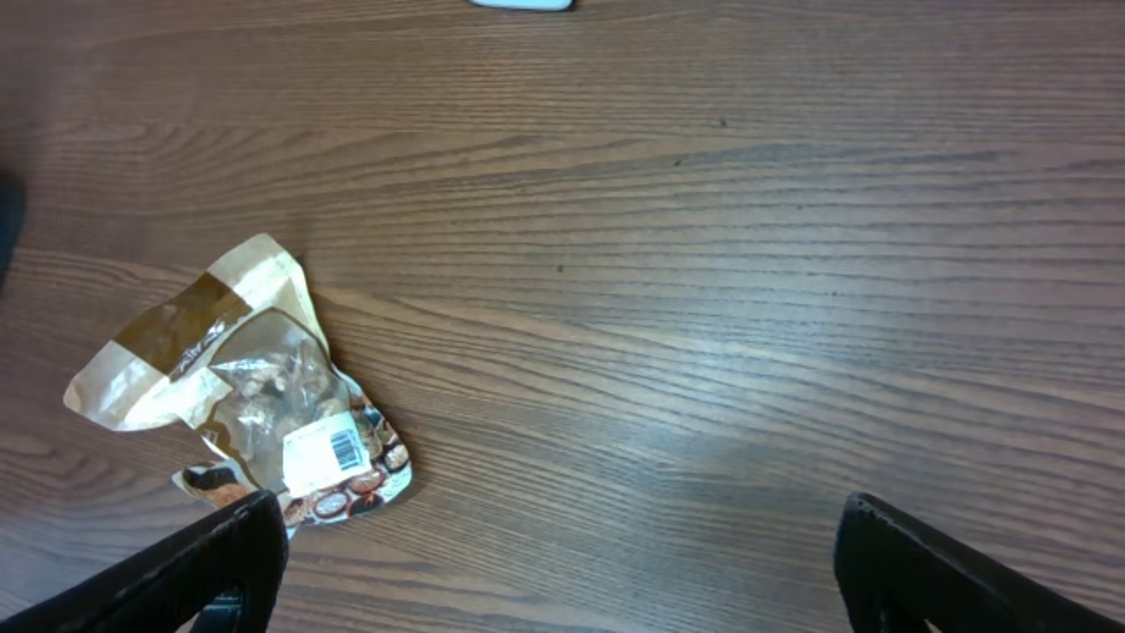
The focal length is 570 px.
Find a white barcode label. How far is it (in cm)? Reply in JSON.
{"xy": [326, 458], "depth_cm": 35.0}
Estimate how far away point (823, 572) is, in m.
0.292
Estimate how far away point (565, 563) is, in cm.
33.3
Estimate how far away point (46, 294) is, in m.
0.508
